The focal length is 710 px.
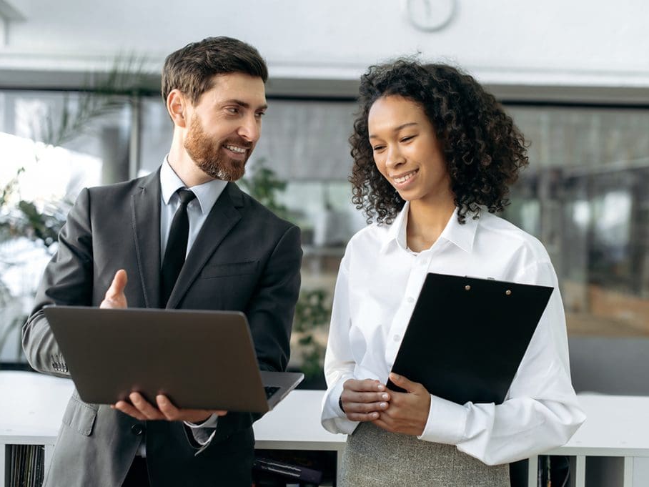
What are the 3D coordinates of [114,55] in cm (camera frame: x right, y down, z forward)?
(-128, -114, 430)

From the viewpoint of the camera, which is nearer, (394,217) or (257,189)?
(394,217)

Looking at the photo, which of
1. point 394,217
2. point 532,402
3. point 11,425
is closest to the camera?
point 532,402

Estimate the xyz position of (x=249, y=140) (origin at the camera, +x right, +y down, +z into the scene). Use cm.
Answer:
(-18, -25, 173)

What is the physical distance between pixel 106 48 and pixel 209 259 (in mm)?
3111

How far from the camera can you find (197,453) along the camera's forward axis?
153cm

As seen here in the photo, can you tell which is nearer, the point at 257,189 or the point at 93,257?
the point at 93,257

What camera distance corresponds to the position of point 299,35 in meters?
4.33

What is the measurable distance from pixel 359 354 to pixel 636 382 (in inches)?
145

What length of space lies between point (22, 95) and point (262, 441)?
13.0 feet

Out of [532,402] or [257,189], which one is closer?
[532,402]

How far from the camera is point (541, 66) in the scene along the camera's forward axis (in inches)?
172

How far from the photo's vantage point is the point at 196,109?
1.73 meters

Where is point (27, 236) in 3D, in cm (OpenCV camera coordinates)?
(-180, -4, 428)

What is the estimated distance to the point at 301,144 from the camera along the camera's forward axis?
5.30 m

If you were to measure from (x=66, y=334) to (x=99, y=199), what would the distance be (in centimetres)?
53

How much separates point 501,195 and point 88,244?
98cm

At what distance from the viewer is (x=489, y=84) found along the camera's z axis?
445 centimetres

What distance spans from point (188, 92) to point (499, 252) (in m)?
0.84

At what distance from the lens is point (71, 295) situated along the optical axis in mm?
1630

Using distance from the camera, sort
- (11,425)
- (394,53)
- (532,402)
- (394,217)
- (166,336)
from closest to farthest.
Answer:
(166,336), (532,402), (394,217), (11,425), (394,53)

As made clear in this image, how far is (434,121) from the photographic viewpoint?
1582 mm

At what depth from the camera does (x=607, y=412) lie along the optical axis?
8.00 ft
